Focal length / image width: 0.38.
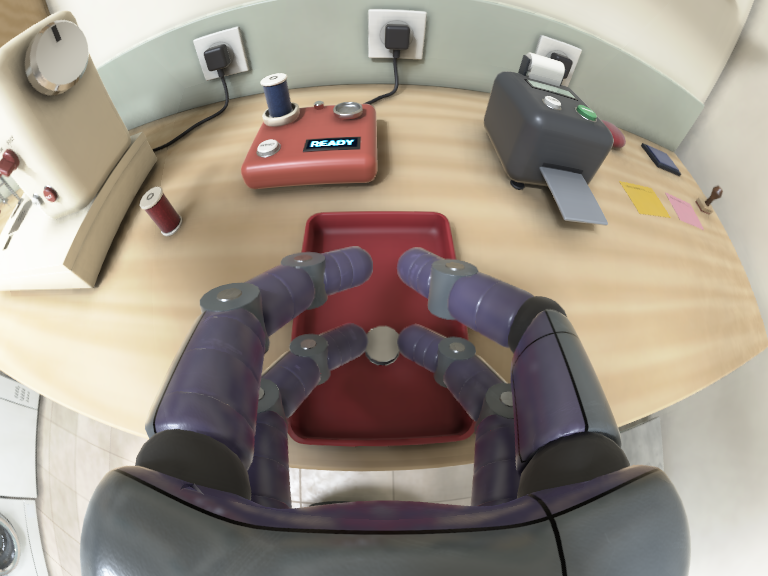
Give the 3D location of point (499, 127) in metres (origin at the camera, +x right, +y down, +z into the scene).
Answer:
(0.132, -0.184, 0.285)

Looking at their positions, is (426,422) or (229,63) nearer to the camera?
(426,422)

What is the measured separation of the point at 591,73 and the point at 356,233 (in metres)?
0.53

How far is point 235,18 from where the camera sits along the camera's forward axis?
27.0 cm

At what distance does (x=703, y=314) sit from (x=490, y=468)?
427 millimetres

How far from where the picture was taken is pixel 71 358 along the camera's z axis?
0.613 ft

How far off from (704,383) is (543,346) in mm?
378

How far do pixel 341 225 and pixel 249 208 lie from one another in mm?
108

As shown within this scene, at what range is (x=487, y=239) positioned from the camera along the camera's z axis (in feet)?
0.86

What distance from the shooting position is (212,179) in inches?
11.76

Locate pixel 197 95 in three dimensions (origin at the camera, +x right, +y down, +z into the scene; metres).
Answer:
(-0.336, -0.347, 0.376)

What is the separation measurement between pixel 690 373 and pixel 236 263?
50.1cm

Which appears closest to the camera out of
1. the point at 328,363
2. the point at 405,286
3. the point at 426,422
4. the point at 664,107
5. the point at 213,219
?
the point at 328,363

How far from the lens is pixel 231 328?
6.9 centimetres

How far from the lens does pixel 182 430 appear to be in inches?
1.54

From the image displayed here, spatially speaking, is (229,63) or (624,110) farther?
(624,110)

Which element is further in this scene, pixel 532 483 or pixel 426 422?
pixel 426 422

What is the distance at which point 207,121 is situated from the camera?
0.37 meters

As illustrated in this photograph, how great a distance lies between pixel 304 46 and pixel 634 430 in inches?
42.04

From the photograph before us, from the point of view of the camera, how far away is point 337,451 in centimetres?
17.8

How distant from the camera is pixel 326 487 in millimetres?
859

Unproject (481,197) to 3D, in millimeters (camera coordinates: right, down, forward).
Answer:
(102, -95, 288)

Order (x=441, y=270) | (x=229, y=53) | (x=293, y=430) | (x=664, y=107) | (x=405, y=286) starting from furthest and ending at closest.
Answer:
(x=664, y=107)
(x=229, y=53)
(x=405, y=286)
(x=293, y=430)
(x=441, y=270)
